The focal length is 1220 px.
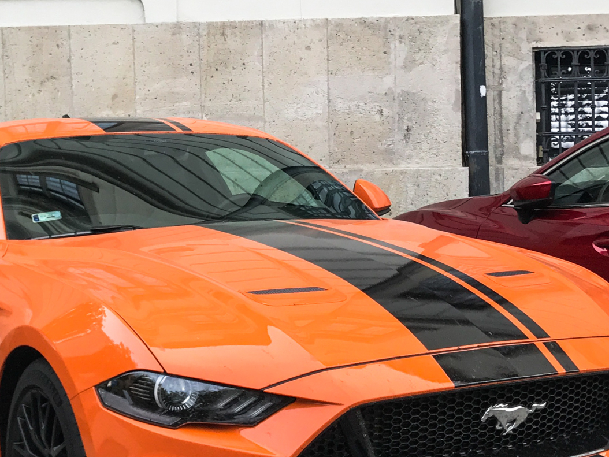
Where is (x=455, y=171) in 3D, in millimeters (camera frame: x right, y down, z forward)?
(1144, -436, 9467)

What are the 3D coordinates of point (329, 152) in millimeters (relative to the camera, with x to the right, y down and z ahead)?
(190, -583, 9442)

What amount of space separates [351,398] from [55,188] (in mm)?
1842

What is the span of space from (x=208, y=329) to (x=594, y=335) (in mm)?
1129

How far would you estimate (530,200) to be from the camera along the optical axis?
5853 mm

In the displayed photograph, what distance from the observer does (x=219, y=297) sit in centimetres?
345

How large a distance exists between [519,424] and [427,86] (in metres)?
6.33

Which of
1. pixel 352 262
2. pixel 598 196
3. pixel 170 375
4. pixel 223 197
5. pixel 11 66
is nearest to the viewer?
pixel 170 375

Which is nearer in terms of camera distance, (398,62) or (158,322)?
(158,322)

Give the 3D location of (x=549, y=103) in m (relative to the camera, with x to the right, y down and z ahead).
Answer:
(1.91, -0.98, 9.76)

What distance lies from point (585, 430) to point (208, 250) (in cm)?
127

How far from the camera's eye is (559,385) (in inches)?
135

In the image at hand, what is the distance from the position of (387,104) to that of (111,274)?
6.00 metres

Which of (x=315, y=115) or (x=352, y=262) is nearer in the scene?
(x=352, y=262)

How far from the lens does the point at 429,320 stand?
135 inches

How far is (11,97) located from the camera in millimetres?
9344

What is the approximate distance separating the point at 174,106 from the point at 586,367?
6352 mm

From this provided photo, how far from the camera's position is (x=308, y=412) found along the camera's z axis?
3.08 meters

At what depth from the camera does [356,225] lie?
4.55 m

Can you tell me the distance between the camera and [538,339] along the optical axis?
11.4ft

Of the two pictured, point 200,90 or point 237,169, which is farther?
point 200,90

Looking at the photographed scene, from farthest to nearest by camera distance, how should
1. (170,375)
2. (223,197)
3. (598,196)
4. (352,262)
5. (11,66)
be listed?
(11,66) > (598,196) > (223,197) > (352,262) > (170,375)

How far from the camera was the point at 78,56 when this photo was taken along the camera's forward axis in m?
9.33
